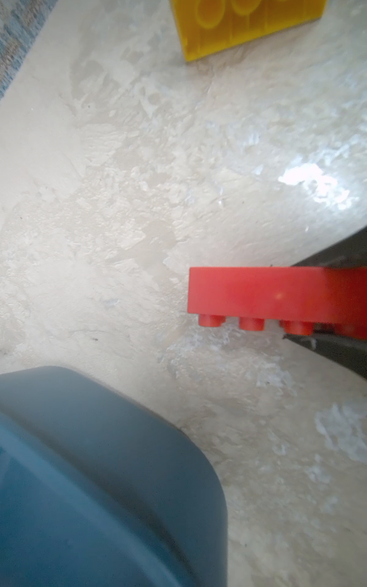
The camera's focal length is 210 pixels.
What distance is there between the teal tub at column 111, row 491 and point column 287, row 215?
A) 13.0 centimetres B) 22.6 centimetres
A)
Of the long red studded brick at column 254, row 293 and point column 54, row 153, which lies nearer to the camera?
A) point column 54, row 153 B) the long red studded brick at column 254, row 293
B)
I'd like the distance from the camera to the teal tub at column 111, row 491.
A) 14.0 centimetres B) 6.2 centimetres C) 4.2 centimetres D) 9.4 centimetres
B)
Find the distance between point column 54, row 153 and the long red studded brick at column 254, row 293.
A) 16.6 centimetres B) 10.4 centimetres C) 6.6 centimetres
A)
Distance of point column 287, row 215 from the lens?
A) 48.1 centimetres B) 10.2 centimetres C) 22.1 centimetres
B)
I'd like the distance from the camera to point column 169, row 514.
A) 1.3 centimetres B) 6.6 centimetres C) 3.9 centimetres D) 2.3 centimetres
B)
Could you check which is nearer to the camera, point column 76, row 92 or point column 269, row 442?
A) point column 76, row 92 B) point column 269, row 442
B)
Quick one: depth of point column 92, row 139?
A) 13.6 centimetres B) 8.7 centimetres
A)
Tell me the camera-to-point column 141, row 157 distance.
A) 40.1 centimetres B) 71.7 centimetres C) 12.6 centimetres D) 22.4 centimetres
C)
